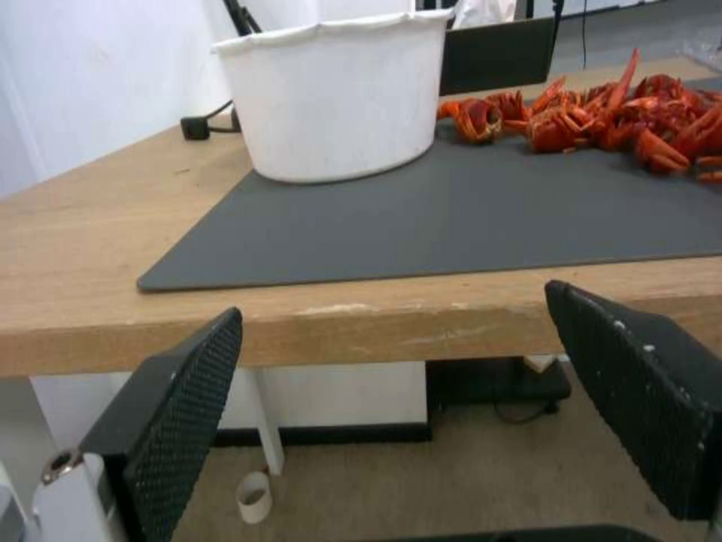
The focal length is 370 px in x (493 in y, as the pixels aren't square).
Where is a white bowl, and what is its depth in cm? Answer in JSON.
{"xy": [338, 98], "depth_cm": 27.6}
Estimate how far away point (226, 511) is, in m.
0.988
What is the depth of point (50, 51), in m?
0.779
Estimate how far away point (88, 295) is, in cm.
21.3
